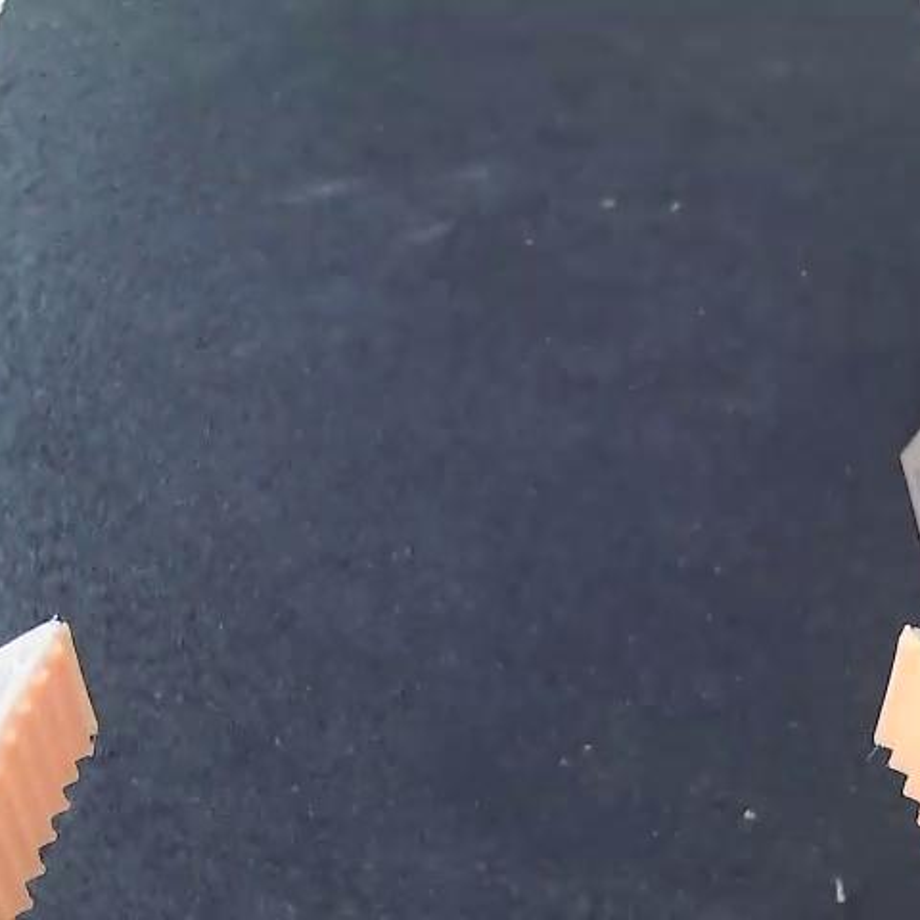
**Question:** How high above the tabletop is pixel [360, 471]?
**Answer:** About 0.0 centimeters

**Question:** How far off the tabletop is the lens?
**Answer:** About 32.6 centimeters

